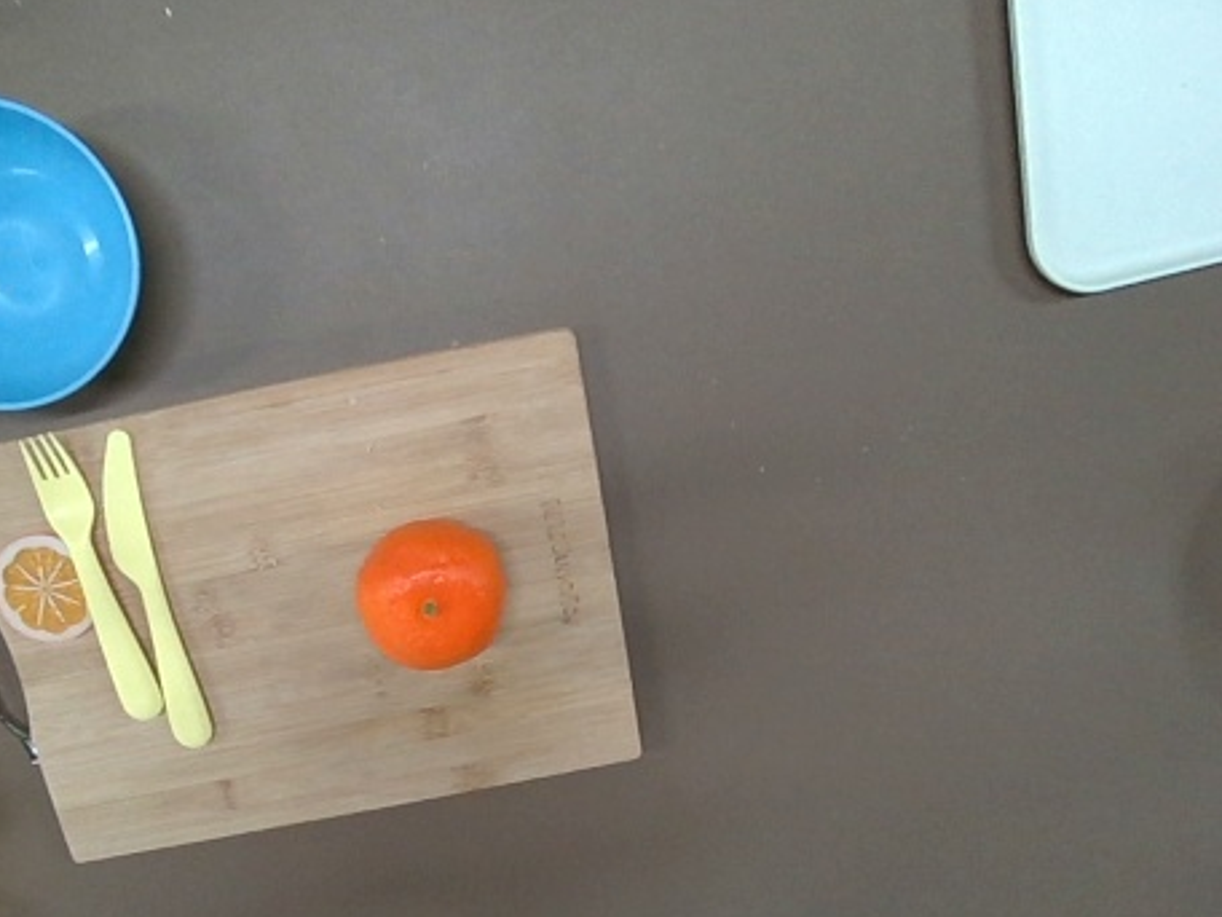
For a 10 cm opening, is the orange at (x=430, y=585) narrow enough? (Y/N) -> Y.
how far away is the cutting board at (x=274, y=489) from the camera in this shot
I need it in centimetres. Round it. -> I'd say 53 cm.
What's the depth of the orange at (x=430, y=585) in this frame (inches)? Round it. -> Close to 19 in.
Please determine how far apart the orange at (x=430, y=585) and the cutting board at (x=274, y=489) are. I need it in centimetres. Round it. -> Straight line: 10 cm.
